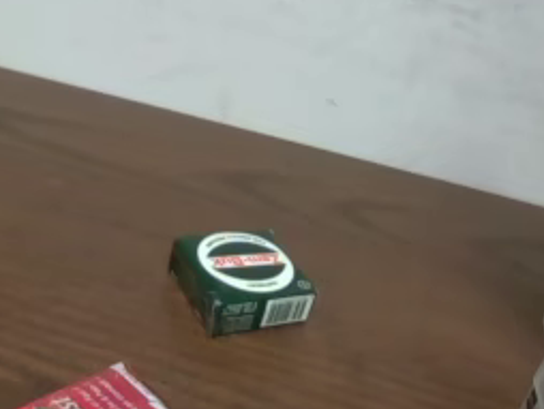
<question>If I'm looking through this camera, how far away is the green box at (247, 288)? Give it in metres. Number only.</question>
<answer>0.373</answer>
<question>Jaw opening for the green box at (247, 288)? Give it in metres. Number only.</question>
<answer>0.066</answer>
